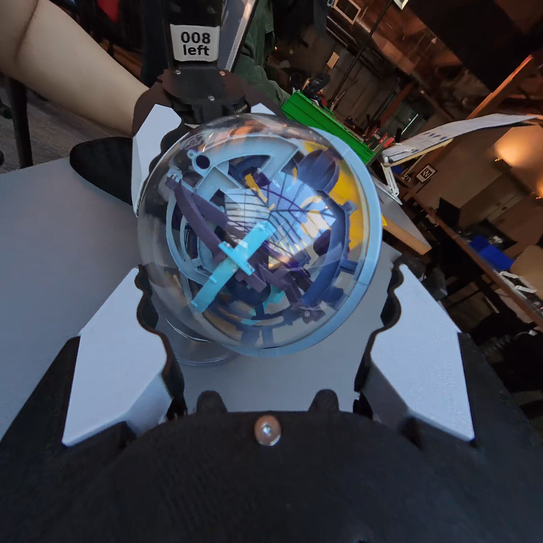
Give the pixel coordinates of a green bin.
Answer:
(323, 123)

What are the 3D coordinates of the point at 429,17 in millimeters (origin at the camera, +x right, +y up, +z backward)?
(2358, 3798, -3401)

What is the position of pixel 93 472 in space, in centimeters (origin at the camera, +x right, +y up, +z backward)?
(-3.7, -4.2, -4.7)

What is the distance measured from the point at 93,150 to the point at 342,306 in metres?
0.330

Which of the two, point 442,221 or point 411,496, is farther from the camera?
point 442,221

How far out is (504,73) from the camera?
3.648m

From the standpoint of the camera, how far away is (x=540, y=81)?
4.217m

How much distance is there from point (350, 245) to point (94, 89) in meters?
0.364

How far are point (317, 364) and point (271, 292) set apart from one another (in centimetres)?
17.2

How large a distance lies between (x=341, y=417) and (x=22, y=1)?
0.448 meters

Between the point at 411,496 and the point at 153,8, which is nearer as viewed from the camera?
the point at 411,496

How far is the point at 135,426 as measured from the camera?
0.194 ft

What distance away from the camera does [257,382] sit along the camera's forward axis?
0.667 ft

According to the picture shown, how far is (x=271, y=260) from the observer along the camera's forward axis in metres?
0.111

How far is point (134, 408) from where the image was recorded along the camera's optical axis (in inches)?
2.28

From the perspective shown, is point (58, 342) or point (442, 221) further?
point (442, 221)

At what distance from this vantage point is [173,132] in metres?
0.179

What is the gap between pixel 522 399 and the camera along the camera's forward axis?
6.641 ft
